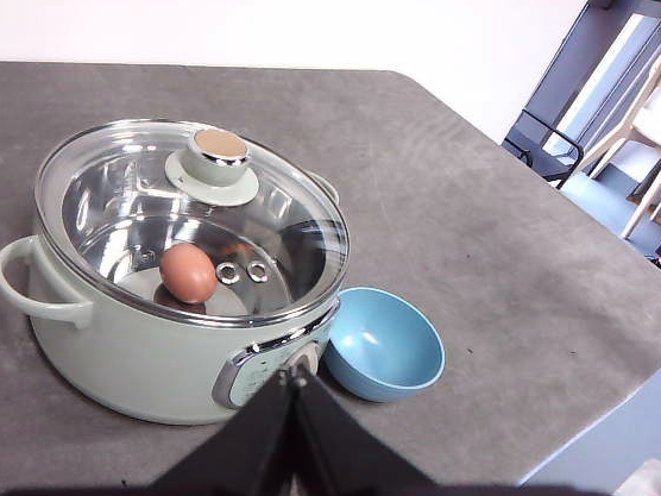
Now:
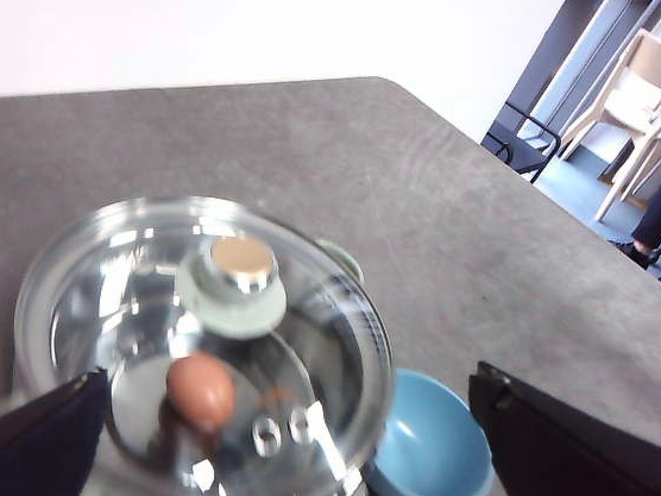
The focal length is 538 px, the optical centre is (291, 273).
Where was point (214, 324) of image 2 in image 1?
[196, 196]
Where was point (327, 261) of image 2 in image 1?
[306, 182]
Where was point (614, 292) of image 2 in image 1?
[601, 265]
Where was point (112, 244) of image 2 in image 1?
[120, 151]
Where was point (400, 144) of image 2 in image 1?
[405, 127]
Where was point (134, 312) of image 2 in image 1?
[140, 220]
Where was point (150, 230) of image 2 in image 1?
[153, 146]
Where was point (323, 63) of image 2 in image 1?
[338, 54]
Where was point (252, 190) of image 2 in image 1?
hidden
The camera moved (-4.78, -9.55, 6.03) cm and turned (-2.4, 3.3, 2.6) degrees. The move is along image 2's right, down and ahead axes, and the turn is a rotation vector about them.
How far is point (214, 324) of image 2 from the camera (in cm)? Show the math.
Same point in image 1: (196, 196)
Lens distortion: small
With the camera's turn undone = (196, 196) rotated by (2.4, -3.3, -2.6) degrees = (159, 177)
Disparity in y = 177 - 324 = -147 px
Pixels from centre = 177 - 273 = -96 px
Depth = (focal length · move down - pixels from centre · move ahead) / disparity = (538 · (-9.55) - (-96) · 6.03) / (-147) = (-5137.9 - (-578.88)) / (-147) = -4559.02 / (-147) = 31.0 cm
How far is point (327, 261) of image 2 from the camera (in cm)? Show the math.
Same point in image 1: (306, 182)
Lens distortion: small
With the camera's turn undone = (306, 182) rotated by (2.4, -3.3, -2.6) degrees = (270, 159)
Disparity in y = 159 - 261 = -102 px
Pixels from centre = 159 - 273 = -114 px
Depth = (focal length · move down - pixels from centre · move ahead) / disparity = (538 · (-9.55) - (-114) · 6.03) / (-102) = (-5137.9 - (-687.42)) / (-102) = -4450.48 / (-102) = 43.6 cm
